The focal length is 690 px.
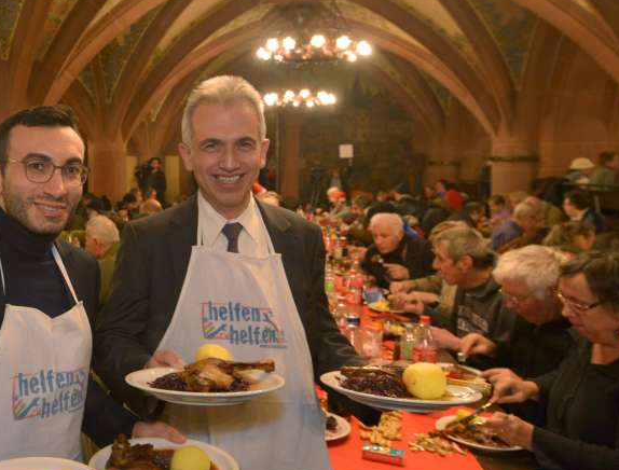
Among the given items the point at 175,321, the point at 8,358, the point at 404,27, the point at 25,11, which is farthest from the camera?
the point at 404,27

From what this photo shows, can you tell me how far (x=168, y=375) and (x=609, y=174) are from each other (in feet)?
35.8

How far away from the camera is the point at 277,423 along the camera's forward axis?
196 centimetres

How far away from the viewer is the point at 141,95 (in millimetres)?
15501

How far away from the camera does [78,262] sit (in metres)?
1.83

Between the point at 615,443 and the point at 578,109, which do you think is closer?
the point at 615,443

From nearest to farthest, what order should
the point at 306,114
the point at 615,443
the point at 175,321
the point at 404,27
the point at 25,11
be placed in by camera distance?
the point at 175,321, the point at 615,443, the point at 25,11, the point at 404,27, the point at 306,114

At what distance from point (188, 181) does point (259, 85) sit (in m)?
4.05

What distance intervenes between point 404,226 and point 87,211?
15.7 feet

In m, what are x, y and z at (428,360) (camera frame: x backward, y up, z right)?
(-3.44, -0.62, 0.59)

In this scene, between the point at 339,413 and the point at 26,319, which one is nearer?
the point at 26,319

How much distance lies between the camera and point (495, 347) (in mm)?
3672

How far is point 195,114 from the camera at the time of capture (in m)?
1.85

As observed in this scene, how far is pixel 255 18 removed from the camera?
17.5 meters

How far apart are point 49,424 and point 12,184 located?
0.59 m

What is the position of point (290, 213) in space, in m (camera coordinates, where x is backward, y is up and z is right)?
(-2.13, 0.06, -0.06)

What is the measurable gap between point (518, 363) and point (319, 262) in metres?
1.86

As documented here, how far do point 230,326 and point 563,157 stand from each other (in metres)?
14.4

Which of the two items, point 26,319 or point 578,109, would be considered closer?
point 26,319

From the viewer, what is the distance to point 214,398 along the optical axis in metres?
1.44

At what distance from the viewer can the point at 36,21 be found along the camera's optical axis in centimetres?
884

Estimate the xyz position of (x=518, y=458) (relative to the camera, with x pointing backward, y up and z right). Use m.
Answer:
(-2.43, -0.78, 0.73)

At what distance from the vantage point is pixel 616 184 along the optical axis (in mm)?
10793
